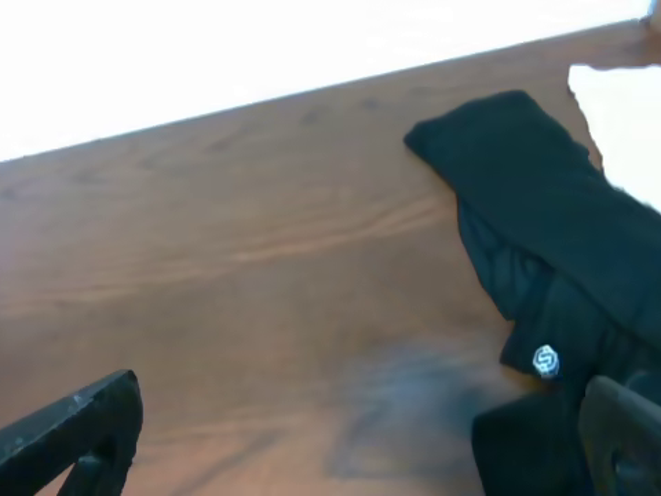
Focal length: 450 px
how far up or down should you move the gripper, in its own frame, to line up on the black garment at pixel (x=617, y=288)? 3.2 inches down
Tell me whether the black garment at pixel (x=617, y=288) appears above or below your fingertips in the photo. above
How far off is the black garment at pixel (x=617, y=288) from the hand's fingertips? 10.8 inches
